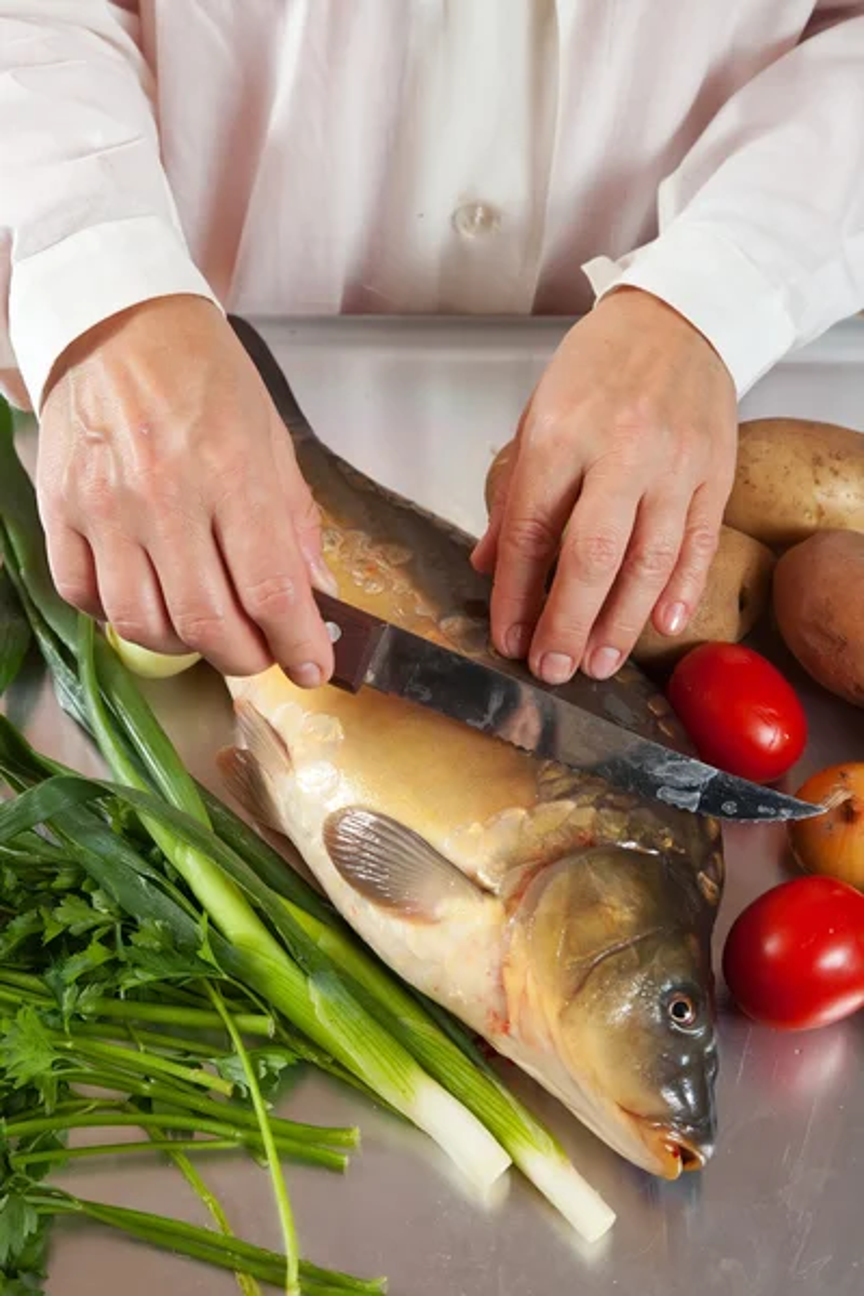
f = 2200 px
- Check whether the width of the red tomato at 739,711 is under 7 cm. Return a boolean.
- true
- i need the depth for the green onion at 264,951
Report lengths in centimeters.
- The green onion at 264,951 lies at roughly 82.0 cm from the camera.
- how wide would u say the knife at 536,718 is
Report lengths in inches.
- The knife at 536,718 has a width of 1.0 in.
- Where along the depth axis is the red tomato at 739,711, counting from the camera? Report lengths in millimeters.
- From the viewpoint of this photo, the red tomato at 739,711 is 890 mm away.
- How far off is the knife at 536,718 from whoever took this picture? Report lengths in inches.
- Measured from the camera, the knife at 536,718 is 33.0 in away.
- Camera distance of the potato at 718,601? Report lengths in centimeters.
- Looking through the camera, the potato at 718,601 is about 93.0 cm away.
